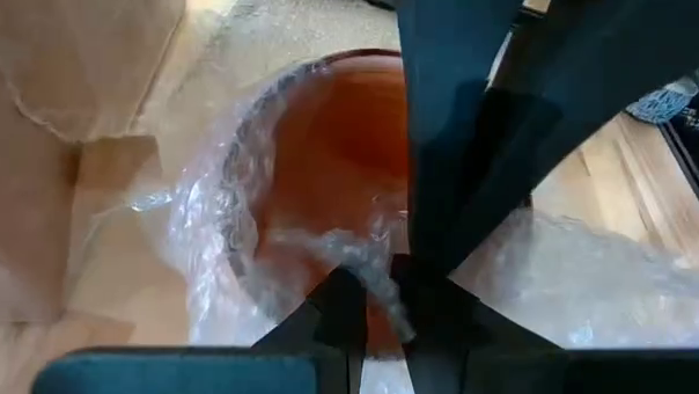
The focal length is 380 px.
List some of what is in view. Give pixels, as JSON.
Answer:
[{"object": "wrapped mug", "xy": [332, 165]}]

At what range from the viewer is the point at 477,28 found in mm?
71

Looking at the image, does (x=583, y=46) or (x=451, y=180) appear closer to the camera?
(x=583, y=46)

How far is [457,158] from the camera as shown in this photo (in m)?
0.09

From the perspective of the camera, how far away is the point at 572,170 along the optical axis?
0.32 m

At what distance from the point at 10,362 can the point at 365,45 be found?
1.087ft

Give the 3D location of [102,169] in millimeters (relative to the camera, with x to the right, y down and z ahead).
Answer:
(-140, -15, 210)

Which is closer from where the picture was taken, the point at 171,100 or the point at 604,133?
the point at 171,100

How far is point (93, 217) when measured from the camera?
192 millimetres

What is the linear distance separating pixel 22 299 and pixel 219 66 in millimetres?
205

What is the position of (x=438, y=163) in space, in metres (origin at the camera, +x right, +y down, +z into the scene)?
(0.022, -0.008, 0.095)

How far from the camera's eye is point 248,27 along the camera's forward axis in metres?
0.33

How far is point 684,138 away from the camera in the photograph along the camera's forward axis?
0.40 metres

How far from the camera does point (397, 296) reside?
9.3 cm

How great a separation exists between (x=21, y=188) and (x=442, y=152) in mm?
138

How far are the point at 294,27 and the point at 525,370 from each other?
359 millimetres

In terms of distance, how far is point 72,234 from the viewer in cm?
18.3

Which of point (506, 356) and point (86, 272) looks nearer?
point (506, 356)
